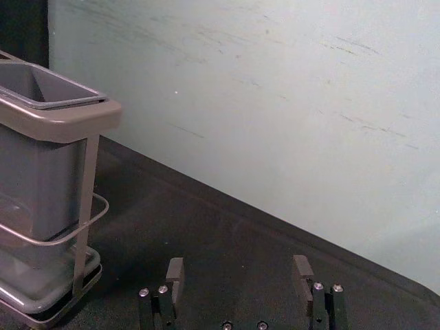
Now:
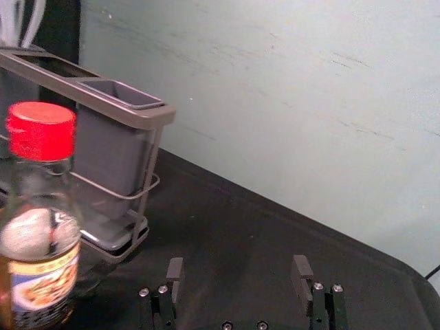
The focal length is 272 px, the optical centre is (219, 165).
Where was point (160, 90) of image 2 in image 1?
[141, 83]
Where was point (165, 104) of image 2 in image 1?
[105, 100]
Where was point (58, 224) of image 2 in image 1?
out of view
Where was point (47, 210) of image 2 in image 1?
out of view
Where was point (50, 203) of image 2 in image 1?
out of view
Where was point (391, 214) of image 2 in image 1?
[400, 219]
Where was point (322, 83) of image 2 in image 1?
[323, 73]
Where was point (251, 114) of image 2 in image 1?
[244, 109]
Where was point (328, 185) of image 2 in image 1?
[330, 188]
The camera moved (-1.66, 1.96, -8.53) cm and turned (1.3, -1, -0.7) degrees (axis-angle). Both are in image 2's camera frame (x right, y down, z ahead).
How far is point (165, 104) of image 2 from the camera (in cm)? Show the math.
Match in image 1: (105, 100)
Lens distortion: small
Without the rotation = (105, 100) rotated by (-1.3, 1, 0.7) degrees = (112, 106)
Disparity in x = 112 − 165 = -53 px
Pixels from centre = 112 − 219 = -107 px
Depth = (focal length × move right − pixels from centre × move ahead) ÷ disparity = (272 × (-1.66) − (-107) × (-8.53)) ÷ (-53) = (-451.52 − 912.71) ÷ (-53) = -1364.23 ÷ (-53) = 25.7 cm
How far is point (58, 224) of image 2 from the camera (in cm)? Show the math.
Match in image 1: out of view, so can't triangulate
Estimated depth ≈ 16.0 cm
